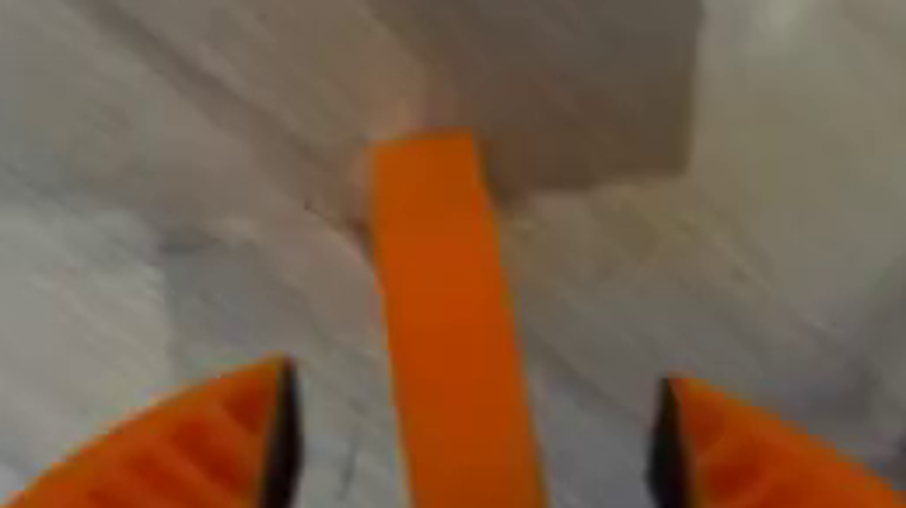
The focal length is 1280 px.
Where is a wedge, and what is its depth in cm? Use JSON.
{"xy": [453, 362], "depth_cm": 19.1}
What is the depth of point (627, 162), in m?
0.25
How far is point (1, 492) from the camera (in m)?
0.28
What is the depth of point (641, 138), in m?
0.25
